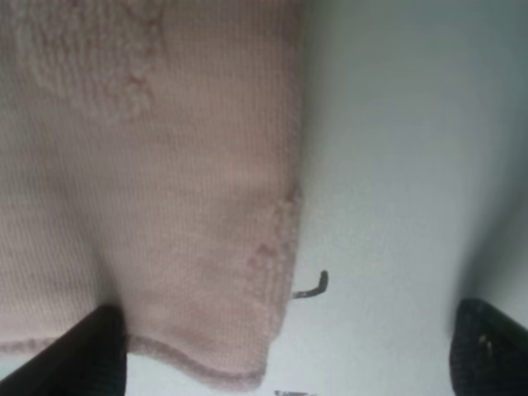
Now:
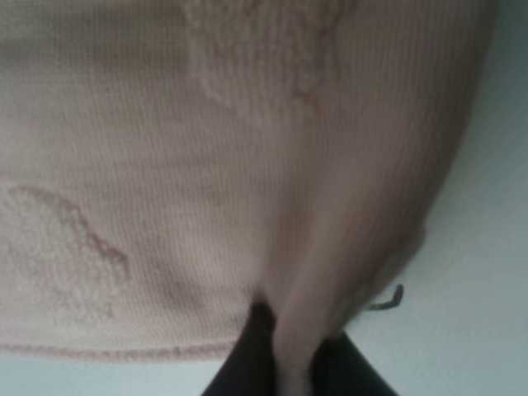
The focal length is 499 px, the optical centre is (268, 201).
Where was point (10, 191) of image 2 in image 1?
out of view
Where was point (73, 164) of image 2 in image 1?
out of view
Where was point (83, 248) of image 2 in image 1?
out of view
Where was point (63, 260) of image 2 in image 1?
out of view
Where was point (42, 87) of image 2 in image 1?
out of view
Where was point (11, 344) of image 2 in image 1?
out of view
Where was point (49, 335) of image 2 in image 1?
out of view
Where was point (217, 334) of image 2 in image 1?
[140, 330]
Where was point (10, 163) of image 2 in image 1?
out of view
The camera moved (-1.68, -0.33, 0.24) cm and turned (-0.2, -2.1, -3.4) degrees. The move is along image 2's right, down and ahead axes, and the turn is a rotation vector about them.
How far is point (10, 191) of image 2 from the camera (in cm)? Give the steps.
Same point in image 1: out of view, so can't triangulate
Depth ≈ 11.1 cm
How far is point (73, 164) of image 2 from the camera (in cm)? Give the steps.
Same point in image 1: out of view, so can't triangulate
Depth ≈ 10.7 cm
